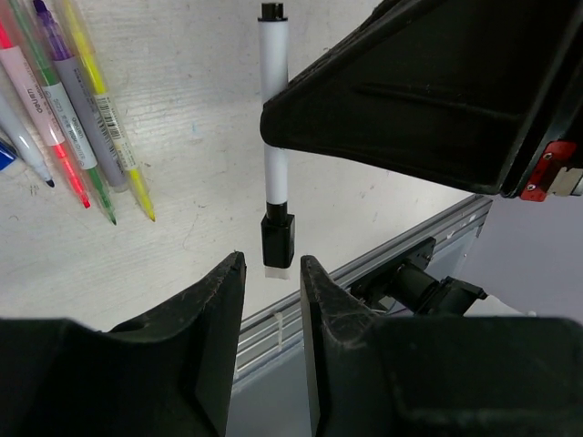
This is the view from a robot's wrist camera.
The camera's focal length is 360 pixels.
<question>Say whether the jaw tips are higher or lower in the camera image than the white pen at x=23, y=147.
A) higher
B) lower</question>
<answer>B) lower</answer>
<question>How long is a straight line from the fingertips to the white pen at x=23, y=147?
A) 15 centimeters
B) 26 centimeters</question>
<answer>A) 15 centimeters</answer>
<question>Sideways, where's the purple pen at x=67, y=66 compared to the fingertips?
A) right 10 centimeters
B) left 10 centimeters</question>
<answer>B) left 10 centimeters</answer>
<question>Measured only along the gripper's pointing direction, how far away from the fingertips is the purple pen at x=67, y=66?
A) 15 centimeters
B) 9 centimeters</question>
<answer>B) 9 centimeters</answer>
